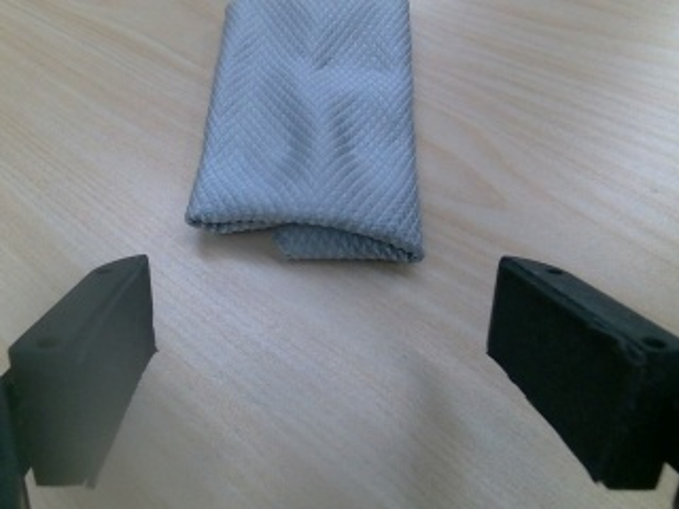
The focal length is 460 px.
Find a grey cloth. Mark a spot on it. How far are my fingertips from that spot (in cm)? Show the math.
Where the fingertips would meet: at (315, 281), depth: about 11.2 cm
Grey cloth: at (306, 168), depth: about 14.1 cm
Ahead = object depth - fingertip depth = 14.1 - 11.2 = 2.9 cm
Right of the fingertips: about 0.0 cm
Down from the fingertips: about -3.3 cm
Total distance = sqrt(ahead^2 + right^2 + down^2) = sqrt(2.9^2 + 0.0^2 + (-3.3)^2) = 4.4 cm
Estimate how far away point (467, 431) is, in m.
0.12
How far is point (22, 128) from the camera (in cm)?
17.6
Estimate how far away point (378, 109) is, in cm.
16.2
